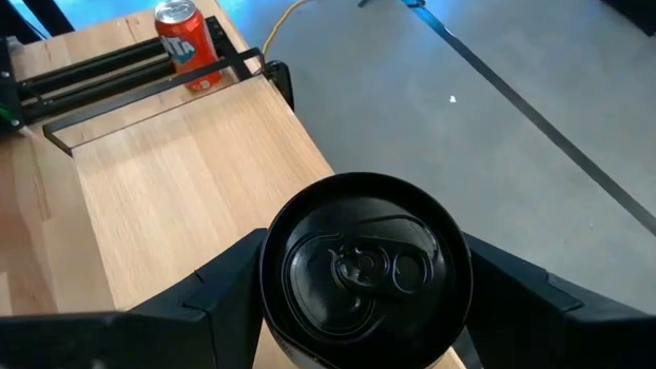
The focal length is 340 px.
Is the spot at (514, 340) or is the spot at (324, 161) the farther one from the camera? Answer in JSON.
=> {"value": "spot at (324, 161)"}
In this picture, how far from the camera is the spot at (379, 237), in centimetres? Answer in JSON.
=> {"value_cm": 8.6}
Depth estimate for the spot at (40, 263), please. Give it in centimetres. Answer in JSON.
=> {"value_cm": 41.6}
